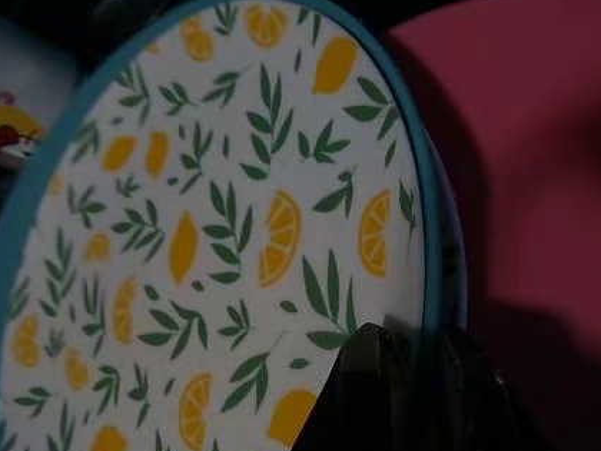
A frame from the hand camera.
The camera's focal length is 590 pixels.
How far off is the point at column 291, row 175 from the point at column 564, row 284 in cm?
Answer:
7.9
which of the point at column 377, row 297 and the point at column 434, row 23 does the camera see from farther away
Answer:
point at column 434, row 23
Quick one: depth of the point at column 564, row 284 in cm?
Answer:
12.1
What's the z-distance of the point at column 524, row 5 from the camera in cm?
Answer:
14.2
